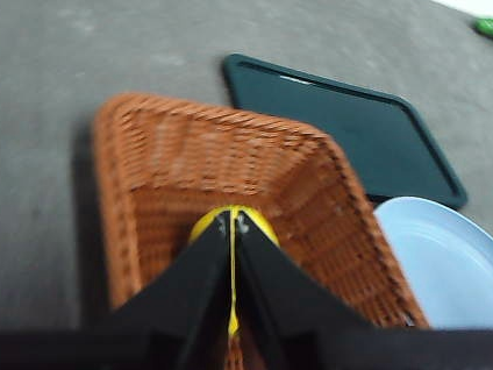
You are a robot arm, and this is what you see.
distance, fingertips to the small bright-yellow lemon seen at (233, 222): 0.6 cm
